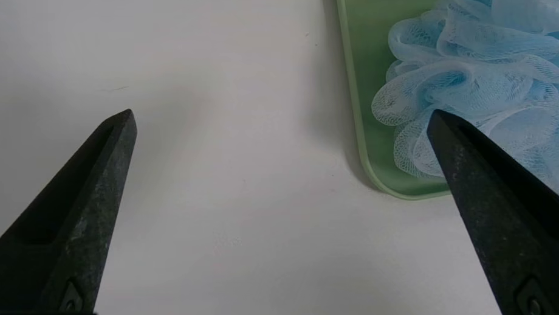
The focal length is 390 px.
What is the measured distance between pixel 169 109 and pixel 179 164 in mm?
36

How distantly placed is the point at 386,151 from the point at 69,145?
0.675 ft

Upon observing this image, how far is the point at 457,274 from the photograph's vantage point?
0.287 meters

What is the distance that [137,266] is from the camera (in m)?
0.240

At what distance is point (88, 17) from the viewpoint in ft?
0.771

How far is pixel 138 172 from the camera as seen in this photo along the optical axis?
0.789 ft

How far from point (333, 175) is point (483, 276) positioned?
13.0 cm

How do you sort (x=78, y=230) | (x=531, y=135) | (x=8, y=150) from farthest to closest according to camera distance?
(x=8, y=150) → (x=531, y=135) → (x=78, y=230)

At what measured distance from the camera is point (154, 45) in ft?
0.800

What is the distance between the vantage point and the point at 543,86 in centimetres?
18.4

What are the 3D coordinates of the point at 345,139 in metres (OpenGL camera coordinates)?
(0.044, 0.013, -0.271)

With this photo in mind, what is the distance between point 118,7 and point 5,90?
0.086 m

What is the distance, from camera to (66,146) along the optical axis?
23.1cm

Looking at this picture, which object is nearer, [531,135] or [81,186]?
[81,186]

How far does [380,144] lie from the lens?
0.894ft

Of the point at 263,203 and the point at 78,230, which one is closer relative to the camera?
the point at 78,230

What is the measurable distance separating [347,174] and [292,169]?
38mm

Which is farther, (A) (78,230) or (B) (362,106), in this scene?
(B) (362,106)

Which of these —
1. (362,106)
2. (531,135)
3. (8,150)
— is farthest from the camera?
(362,106)

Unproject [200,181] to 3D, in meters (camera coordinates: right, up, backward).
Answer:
(-0.051, -0.015, -0.249)

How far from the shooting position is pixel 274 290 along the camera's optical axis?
0.258 m

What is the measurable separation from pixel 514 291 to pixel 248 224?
183mm

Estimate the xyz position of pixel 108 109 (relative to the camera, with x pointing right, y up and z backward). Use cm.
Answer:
(-10.8, 3.0, -23.7)
